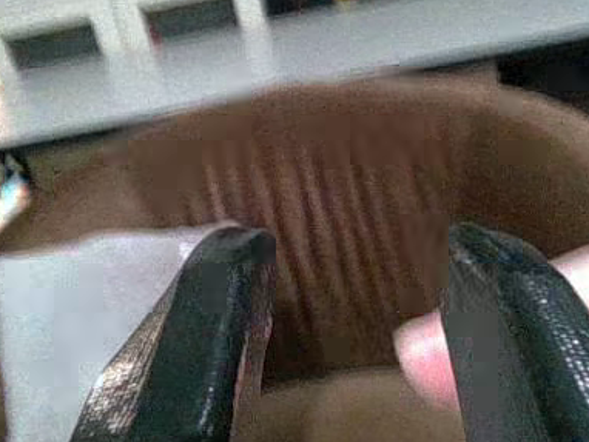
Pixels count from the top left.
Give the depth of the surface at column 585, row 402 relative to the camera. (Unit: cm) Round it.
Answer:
Roughly 6 centimetres from the viewpoint.
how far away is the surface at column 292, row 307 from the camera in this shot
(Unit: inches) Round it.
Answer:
About 32 inches.
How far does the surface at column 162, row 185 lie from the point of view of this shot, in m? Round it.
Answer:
0.82 metres from the camera.
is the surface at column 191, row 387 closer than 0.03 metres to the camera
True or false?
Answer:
False.
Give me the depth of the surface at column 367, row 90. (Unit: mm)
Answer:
I'd say 844 millimetres.
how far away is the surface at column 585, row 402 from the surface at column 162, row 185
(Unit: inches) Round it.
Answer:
approx 31 inches
